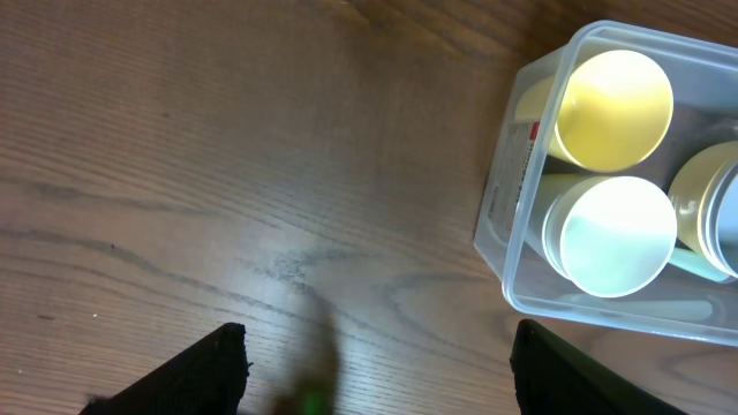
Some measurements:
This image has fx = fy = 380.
What is the depth value of the point at x=564, y=375?
1) 13.9 centimeters
2) 7.0 centimeters
3) 9.9 centimeters
-> 2)
How far does the point at x=24, y=183 lie from the point of view of this shot?
1) 30.0 centimeters
2) 59.7 centimeters
3) 118.6 centimeters
4) 15.1 centimeters
-> 1)
Who's farther from the camera here, the point at x=473, y=302 or the point at x=572, y=259?
1) the point at x=473, y=302
2) the point at x=572, y=259
-> 1)
